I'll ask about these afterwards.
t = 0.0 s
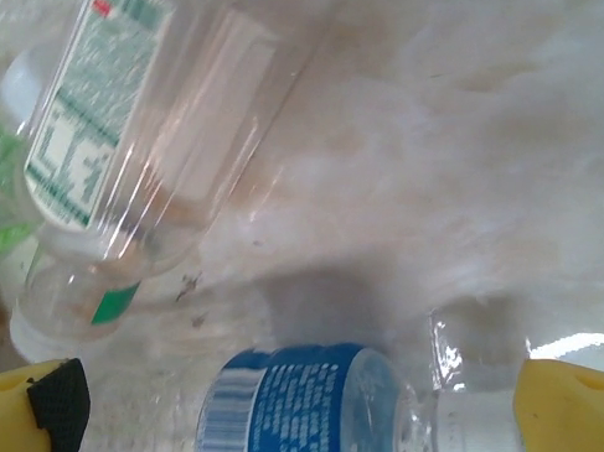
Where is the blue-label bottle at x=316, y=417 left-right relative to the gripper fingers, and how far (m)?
0.004 metres right
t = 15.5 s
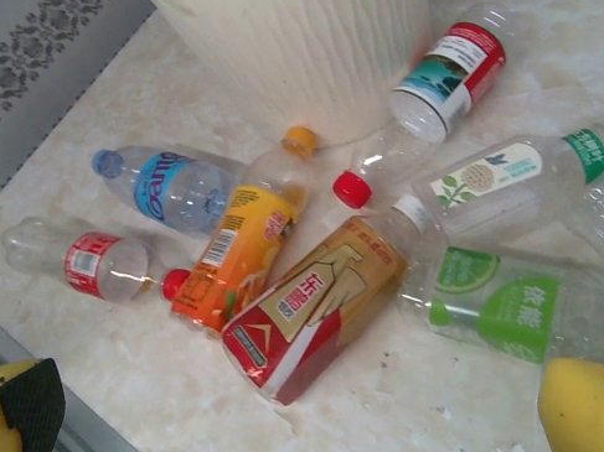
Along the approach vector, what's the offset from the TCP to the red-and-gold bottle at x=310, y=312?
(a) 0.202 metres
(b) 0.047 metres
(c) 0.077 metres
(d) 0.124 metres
a
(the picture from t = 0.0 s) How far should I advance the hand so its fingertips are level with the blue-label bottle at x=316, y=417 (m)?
0.020 metres
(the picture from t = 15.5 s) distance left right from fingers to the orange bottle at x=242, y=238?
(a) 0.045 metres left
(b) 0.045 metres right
a
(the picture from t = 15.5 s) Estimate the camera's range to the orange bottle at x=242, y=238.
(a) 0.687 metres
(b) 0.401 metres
b
